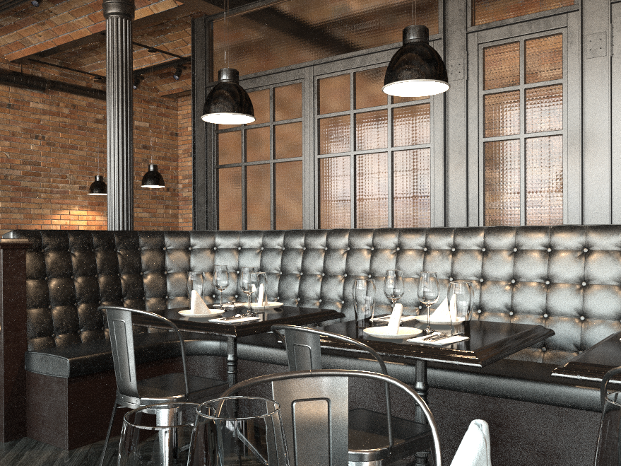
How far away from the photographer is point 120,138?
16.0ft

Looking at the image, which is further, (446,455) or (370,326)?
(446,455)

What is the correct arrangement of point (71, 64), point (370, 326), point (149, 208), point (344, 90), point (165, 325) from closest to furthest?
point (370, 326) < point (165, 325) < point (344, 90) < point (71, 64) < point (149, 208)

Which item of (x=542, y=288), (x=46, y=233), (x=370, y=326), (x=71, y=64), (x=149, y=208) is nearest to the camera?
(x=370, y=326)

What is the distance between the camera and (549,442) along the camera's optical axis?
2777 millimetres

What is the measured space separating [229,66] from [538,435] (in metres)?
3.83

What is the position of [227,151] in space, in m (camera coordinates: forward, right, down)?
(5.35, -0.70, -0.69)

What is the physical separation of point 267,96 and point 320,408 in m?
4.03

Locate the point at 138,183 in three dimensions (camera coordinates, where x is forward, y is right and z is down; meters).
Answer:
(9.92, -2.72, -0.78)

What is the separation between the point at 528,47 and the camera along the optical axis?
3851mm

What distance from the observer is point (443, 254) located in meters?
3.66

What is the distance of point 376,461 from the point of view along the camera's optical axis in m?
2.01

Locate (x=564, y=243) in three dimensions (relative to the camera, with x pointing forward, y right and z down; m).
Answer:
(3.27, 1.32, 0.06)

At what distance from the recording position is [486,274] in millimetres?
3486

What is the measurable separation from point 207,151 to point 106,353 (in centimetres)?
237

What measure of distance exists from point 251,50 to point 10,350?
298 cm

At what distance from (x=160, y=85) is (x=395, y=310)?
8572 mm

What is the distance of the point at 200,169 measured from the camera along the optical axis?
18.1 ft

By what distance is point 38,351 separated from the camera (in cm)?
356

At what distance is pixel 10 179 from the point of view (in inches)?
326

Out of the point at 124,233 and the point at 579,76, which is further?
the point at 124,233

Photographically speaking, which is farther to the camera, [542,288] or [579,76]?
[579,76]

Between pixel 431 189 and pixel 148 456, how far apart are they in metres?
3.78
